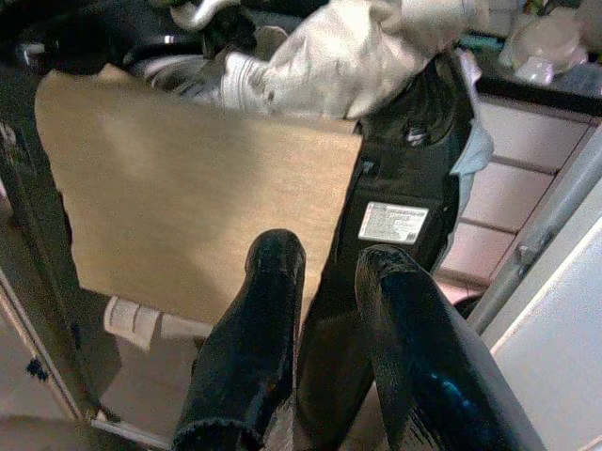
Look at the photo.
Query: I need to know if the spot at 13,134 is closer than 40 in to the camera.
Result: Yes.
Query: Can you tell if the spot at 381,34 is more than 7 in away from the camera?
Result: Yes.
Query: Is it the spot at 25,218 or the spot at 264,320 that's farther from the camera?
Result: The spot at 25,218.
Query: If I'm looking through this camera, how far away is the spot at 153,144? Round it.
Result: 15 in.
